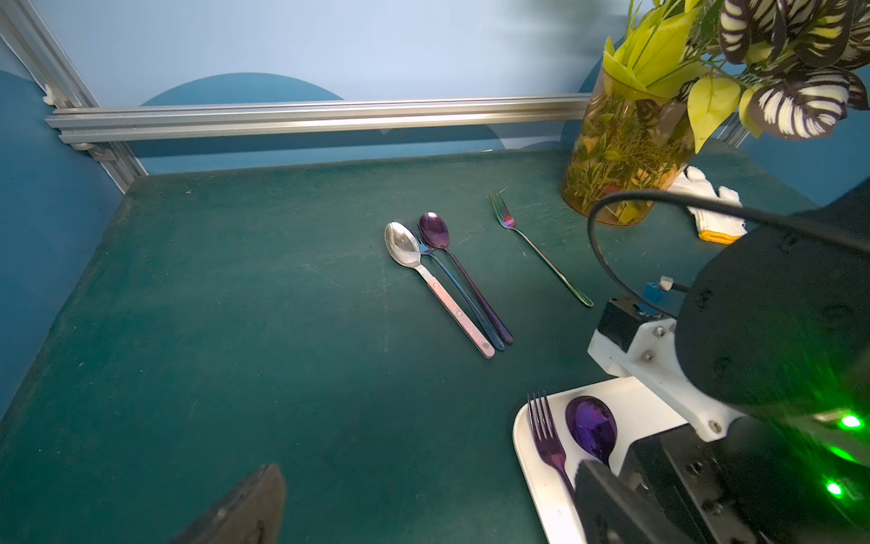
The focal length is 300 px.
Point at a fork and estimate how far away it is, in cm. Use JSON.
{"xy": [496, 201], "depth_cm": 48.0}
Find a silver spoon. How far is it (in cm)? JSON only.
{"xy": [403, 246], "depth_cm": 38.2}
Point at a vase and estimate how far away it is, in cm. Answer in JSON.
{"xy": [632, 152], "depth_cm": 39.2}
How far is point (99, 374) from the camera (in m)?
0.29
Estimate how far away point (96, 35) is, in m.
0.38
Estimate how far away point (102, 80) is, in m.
0.41
